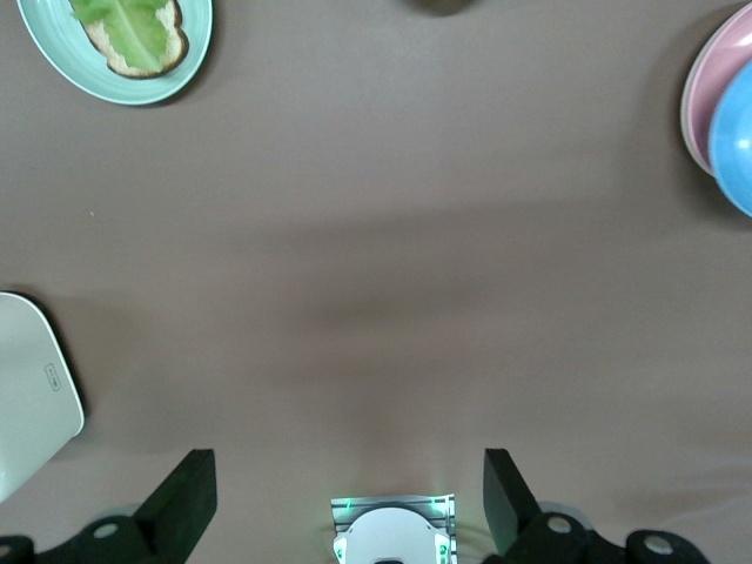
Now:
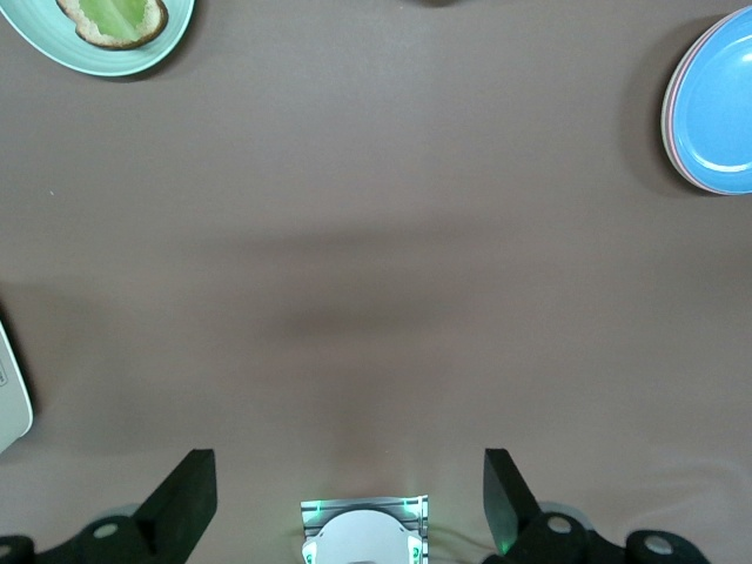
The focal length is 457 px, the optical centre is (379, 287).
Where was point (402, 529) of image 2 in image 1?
[429, 527]
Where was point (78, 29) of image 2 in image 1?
[108, 63]
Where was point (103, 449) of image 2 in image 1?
[147, 448]
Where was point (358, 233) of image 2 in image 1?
[376, 240]
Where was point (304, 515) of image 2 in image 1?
[334, 511]
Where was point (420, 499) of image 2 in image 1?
[447, 498]
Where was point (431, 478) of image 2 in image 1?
[458, 476]
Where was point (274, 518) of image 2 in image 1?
[306, 514]
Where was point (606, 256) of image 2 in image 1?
[629, 255]
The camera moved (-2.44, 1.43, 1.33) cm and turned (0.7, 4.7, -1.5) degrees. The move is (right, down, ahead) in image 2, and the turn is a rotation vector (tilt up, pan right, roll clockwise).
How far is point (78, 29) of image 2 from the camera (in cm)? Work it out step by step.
Same point in image 1: (108, 63)
Lens distortion: small
Without the rotation = (108, 63) rotated by (-0.7, -4.7, 1.5) degrees = (63, 50)
Shift in y = 50 - 29 = 21 px
Pixels from centre = 50 - 287 = -237 px
Depth = (focal length * move down - pixels from centre * move ahead) / shift = (457 * 1.43 - (-237) * 1.33) / 21 = (653.51 - (-315.21)) / 21 = 968.72 / 21 = 46.1 cm
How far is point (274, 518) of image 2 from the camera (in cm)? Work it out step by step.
Same point in image 1: (306, 514)
Lens distortion: small
Without the rotation = (306, 514) rotated by (-0.7, -4.7, 1.5) degrees = (260, 522)
Shift in x = 260 - 274 = -14 px
Pixels from centre = 260 - 379 = -119 px
Depth = (focal length * move right - pixels from centre * move ahead) / shift = (457 * (-2.44) - (-119) * 1.33) / (-14) = (-1115.08 - (-158.27)) / (-14) = -956.81 / (-14) = 68.3 cm
